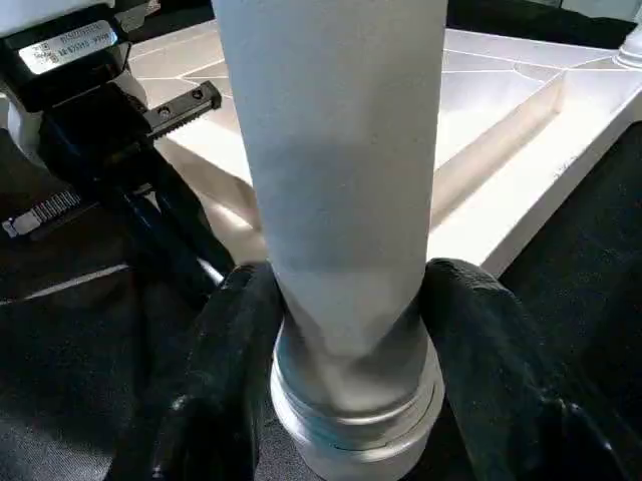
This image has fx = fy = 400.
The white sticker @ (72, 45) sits 18.0 centimetres from the camera.
